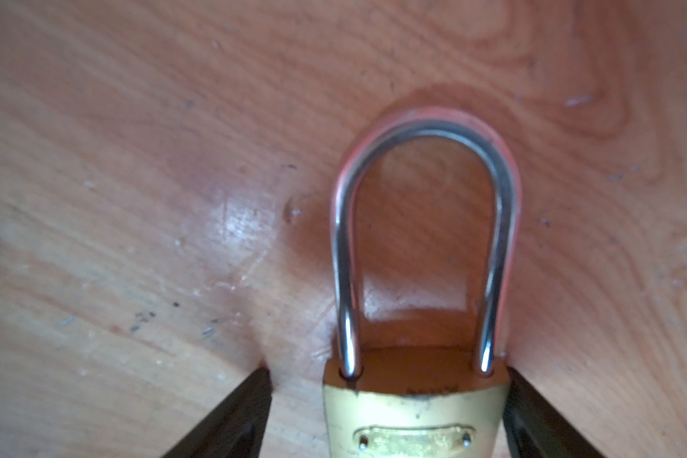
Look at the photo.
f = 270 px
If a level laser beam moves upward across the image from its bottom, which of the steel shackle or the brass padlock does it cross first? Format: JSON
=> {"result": "the brass padlock"}
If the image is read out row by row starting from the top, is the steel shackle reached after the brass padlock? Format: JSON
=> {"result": "no"}
